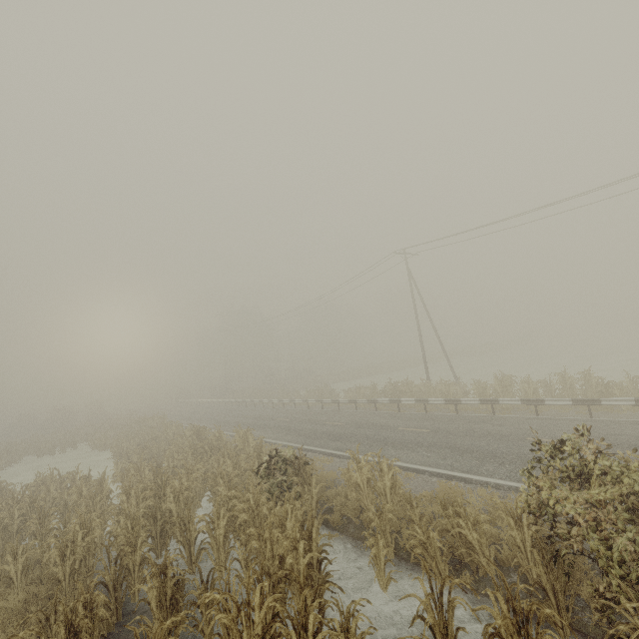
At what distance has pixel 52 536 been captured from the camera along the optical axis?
8461 millimetres

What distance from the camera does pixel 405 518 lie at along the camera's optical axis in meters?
8.52

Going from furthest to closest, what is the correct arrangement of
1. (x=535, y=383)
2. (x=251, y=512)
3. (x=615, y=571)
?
1. (x=535, y=383)
2. (x=251, y=512)
3. (x=615, y=571)

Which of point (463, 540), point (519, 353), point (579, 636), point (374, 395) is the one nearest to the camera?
point (579, 636)

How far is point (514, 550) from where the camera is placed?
6.26 meters

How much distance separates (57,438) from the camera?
32.8 meters

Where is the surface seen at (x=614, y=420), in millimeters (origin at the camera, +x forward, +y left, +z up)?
(12609, -11644, -4000)

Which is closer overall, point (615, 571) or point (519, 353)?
point (615, 571)

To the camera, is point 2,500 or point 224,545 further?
point 2,500

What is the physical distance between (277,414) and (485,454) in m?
18.7

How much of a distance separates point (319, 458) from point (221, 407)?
28212 millimetres

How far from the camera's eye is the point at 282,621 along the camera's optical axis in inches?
199

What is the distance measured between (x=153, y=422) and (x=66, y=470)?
6.51 m

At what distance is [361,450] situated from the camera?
1416cm

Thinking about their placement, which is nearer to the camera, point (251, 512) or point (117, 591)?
point (117, 591)
